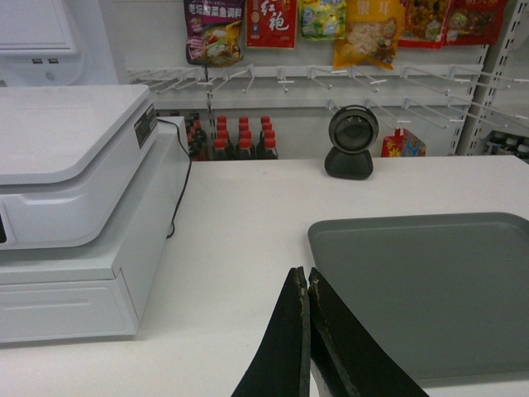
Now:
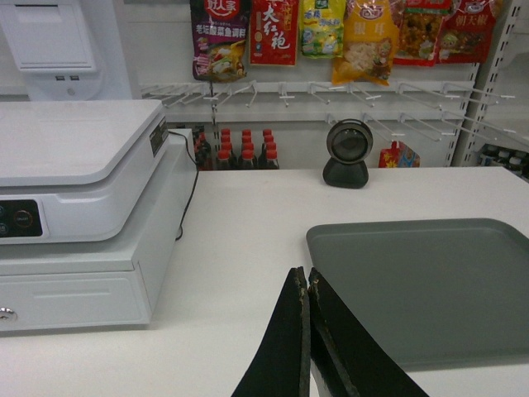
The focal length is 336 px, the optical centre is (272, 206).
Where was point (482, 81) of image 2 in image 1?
[491, 64]
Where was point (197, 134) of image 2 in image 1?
[191, 122]
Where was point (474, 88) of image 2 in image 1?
[483, 71]
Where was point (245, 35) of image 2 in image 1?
[241, 16]
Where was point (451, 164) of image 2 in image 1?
[456, 152]
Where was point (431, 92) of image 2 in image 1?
[437, 76]
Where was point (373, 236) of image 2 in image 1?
[379, 233]
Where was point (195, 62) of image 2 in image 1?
[188, 45]
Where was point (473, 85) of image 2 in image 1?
[481, 68]
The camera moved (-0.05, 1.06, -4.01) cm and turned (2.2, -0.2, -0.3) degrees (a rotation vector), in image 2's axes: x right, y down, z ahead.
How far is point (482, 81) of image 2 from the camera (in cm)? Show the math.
Same point in image 1: (491, 64)
Lens distortion: small
Corrected for the turn = (491, 64) rotated by (-2.2, 0.2, 0.3) degrees = (490, 80)
Disparity in x = 490 − 482 = 8 px, too small to triangulate
Estimated depth ≈ 114.2 cm
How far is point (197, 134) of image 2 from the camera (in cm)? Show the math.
Same point in image 1: (191, 122)
Lens distortion: small
Corrected for the turn = (191, 122) rotated by (-2.2, 0.2, 0.3) degrees = (193, 135)
Disparity in x = 193 − 197 = -4 px, too small to triangulate
Estimated depth ≈ 106.5 cm
